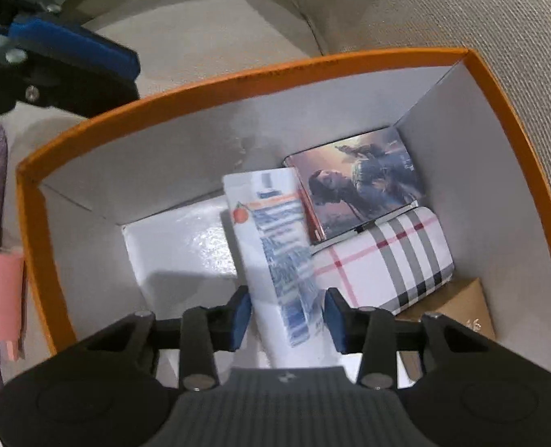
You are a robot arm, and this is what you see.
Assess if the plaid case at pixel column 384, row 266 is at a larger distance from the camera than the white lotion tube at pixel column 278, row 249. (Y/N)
Y

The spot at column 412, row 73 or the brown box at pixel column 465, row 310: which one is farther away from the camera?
The brown box at pixel column 465, row 310

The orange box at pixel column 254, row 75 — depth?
0.096 m

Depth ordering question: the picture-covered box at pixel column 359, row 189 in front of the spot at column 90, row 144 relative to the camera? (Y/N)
N

